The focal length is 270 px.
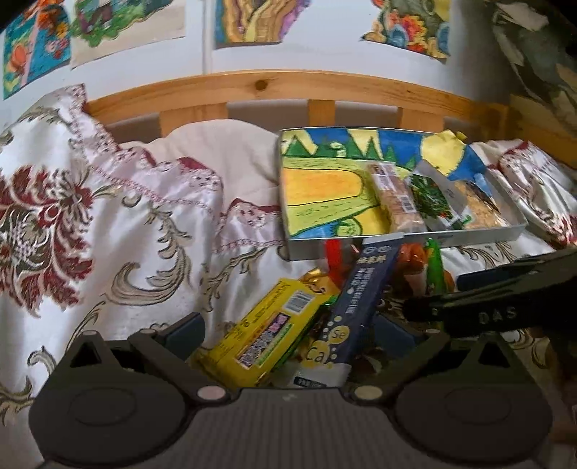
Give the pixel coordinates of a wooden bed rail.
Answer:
[288,86]

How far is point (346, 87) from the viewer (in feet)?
1.317

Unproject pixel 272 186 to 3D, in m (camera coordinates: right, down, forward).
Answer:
(-0.029, -0.097, 0.399)

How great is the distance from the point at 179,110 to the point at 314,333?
0.403 metres

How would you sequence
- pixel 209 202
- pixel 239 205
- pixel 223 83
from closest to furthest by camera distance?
pixel 209 202 < pixel 239 205 < pixel 223 83

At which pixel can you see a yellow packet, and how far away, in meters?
(263, 331), 0.194 meters

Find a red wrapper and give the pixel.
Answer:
(333,254)

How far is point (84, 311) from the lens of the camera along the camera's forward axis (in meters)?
0.163

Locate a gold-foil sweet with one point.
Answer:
(313, 279)

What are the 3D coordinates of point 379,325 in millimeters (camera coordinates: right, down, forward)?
(46, 39, 130)

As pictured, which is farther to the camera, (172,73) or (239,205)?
(172,73)

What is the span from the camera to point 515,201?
308 mm

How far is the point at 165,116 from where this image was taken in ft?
1.231

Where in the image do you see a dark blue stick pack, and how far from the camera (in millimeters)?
(360,295), 202 millimeters

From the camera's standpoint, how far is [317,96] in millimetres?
405

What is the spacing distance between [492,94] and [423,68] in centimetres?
26.0

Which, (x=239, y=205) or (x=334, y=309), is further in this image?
(x=239, y=205)

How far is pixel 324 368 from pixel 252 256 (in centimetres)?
15.4

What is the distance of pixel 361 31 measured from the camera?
391mm

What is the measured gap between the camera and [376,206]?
13.42 inches

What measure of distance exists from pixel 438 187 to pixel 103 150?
1.507 feet

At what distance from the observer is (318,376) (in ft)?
0.529
